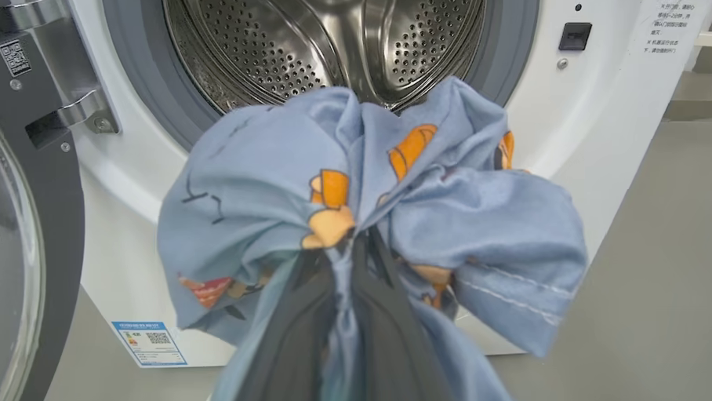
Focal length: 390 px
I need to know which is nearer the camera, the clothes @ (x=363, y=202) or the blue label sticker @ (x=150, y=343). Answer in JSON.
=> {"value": "clothes"}
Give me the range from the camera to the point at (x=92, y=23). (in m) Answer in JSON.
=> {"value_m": 0.273}
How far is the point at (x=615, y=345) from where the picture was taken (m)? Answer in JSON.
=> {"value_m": 0.587}
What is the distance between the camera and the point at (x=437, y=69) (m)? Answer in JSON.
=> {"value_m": 0.639}
